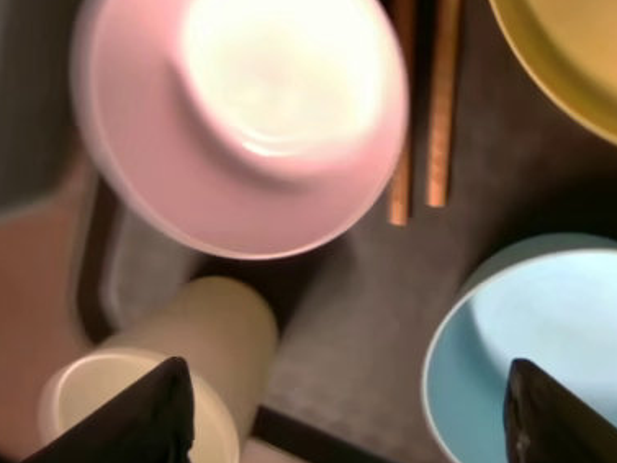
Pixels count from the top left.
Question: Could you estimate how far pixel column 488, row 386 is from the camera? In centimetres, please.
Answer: 24.7 cm.

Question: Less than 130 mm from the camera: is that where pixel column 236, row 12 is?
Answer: Nope.

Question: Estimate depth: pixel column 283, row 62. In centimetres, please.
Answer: 22.2 cm.

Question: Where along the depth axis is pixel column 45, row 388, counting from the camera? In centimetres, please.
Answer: 33.3 cm.

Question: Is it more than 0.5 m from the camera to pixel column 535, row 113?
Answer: Nope.

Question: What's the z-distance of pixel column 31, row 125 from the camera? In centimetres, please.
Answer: 23.6 cm.

